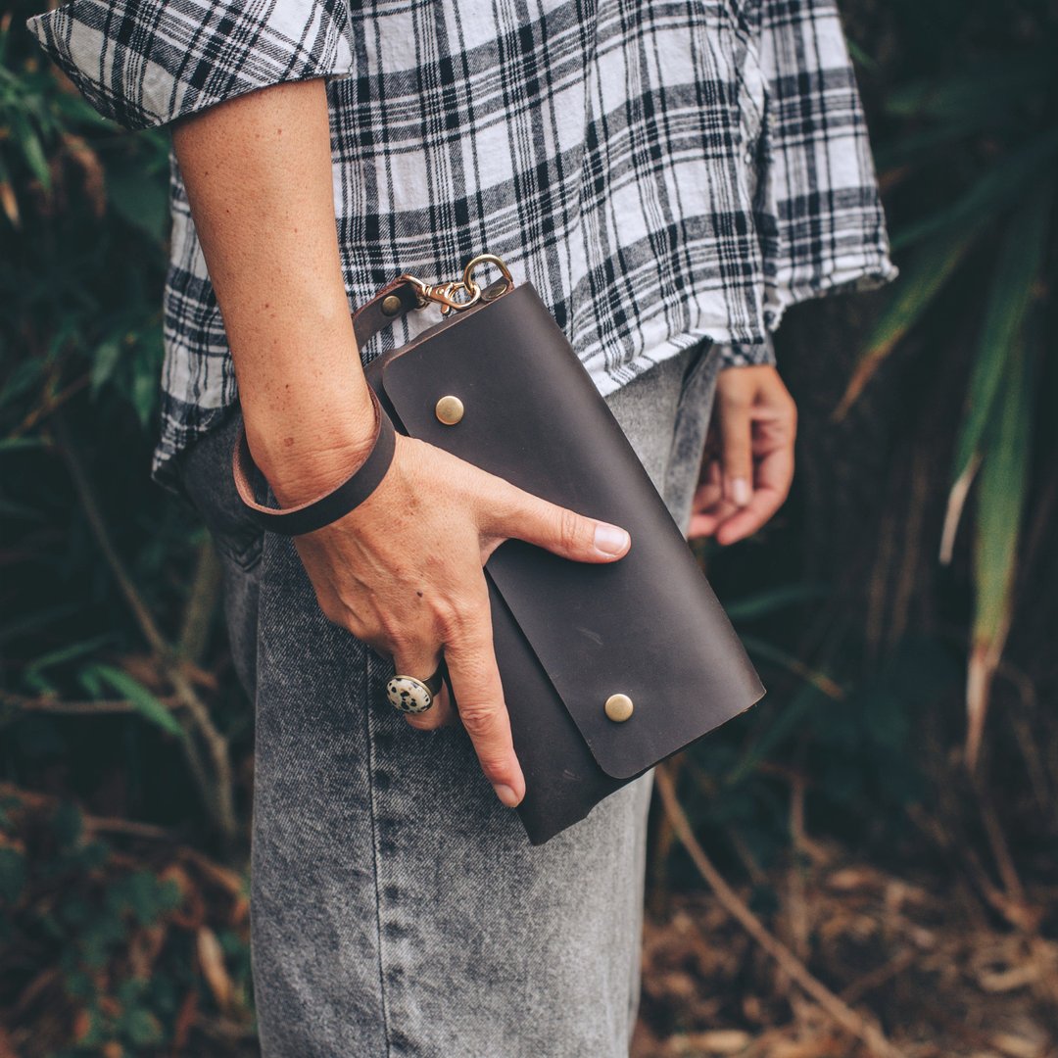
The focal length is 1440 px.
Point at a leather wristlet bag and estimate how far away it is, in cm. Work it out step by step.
Pixel: (553, 609)
Opposite edges: (447, 283), (653, 762)
Span in the image = √((653 - 447)² + (762 - 283)²) = 521 px
Real span ≈ 21.5 cm
Distance from the camera = focal length · real span / span in the image = 1440 · 21.5 / 521 = 59.4 cm
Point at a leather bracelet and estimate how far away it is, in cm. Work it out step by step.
Pixel: (327, 501)
Opposite edges: (247, 511), (393, 456)
Span in the image = √((393 - 247)² + (511 - 456)²) = 156 px
Real span ≈ 5.9 cm
Distance from the camera = focal length · real span / span in the image = 1440 · 5.9 / 156 = 54.5 cm
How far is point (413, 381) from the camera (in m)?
0.582
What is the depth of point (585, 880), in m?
0.634
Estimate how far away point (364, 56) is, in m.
0.578
